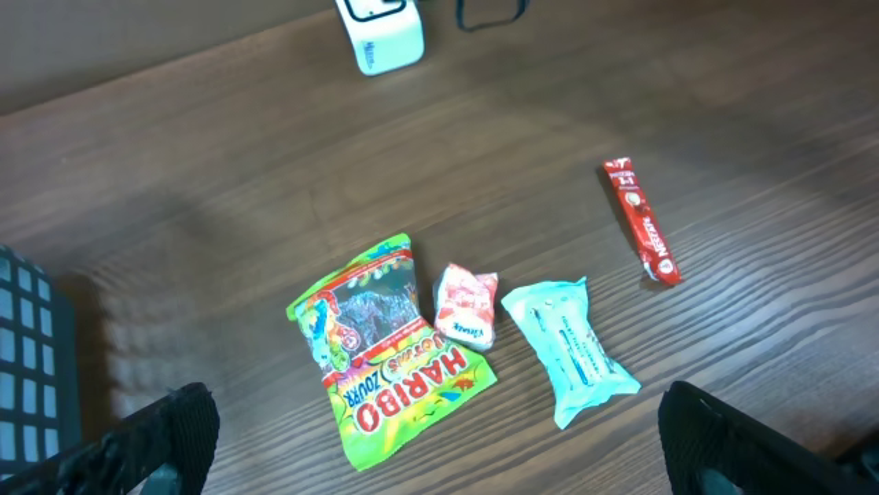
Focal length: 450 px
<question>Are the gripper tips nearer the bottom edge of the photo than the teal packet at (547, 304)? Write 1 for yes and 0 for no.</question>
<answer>1</answer>
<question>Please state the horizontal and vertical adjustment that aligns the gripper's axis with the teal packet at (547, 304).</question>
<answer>right: 3.8 in; down: 5.9 in</answer>
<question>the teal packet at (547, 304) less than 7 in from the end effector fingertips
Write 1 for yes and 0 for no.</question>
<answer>0</answer>
